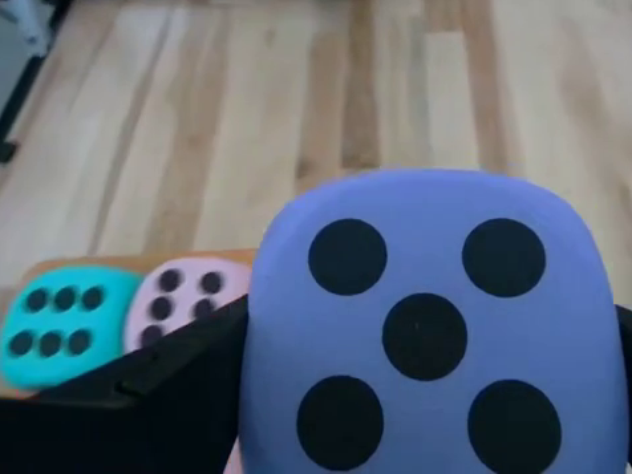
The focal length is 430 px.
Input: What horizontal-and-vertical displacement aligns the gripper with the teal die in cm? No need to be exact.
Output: 22 centimeters to the left and 10 centimeters down, roughly.
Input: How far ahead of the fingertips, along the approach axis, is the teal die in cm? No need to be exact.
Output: Close to 14 centimeters.
